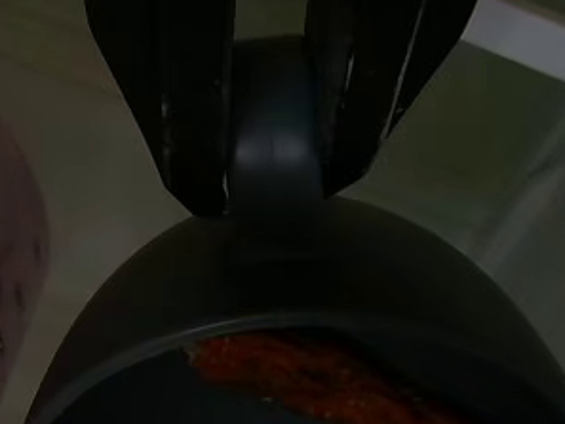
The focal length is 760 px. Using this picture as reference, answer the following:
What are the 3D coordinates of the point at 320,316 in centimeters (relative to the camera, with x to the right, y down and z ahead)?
(0.4, 1.2, 8.7)

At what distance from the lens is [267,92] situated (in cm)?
8.7

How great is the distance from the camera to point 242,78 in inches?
3.47

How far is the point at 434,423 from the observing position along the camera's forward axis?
0.149m

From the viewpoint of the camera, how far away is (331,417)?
0.153m

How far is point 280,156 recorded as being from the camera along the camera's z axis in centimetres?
8.7

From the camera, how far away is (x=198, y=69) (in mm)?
74

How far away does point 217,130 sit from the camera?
0.080m

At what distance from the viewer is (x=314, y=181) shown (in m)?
0.090

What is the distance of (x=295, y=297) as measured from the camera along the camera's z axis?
88 millimetres
